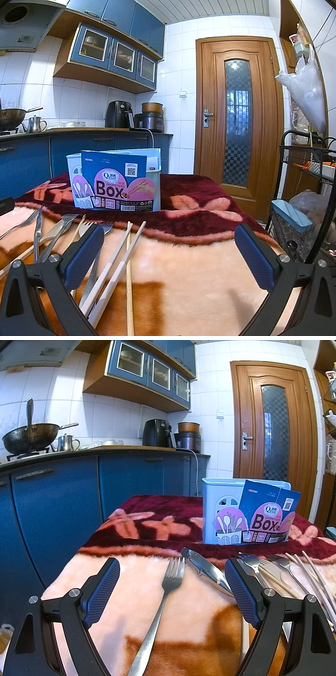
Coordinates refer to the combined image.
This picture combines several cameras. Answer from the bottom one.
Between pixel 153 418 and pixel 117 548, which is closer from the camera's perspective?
pixel 117 548

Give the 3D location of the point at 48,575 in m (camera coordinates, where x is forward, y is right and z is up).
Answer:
(0.475, -0.493, -0.265)

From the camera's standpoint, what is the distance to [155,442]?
1.196 metres

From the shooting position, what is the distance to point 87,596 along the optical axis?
6.5 cm

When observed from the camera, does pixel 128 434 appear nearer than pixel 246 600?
No

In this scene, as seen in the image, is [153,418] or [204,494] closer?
[204,494]

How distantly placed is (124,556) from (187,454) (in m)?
1.133

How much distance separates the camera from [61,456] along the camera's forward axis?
456mm

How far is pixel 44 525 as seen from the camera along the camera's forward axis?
456mm

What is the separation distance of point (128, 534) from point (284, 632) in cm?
30.4

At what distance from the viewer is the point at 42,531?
0.451m

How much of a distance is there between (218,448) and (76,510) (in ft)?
4.654

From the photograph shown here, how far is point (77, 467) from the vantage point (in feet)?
1.766

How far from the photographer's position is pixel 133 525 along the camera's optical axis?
0.337 metres

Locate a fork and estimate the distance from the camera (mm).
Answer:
(163,601), 148 mm

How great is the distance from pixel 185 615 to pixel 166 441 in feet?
4.201

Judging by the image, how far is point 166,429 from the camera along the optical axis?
120.6 cm

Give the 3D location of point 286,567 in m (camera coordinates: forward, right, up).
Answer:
(0.171, 0.169, -0.083)
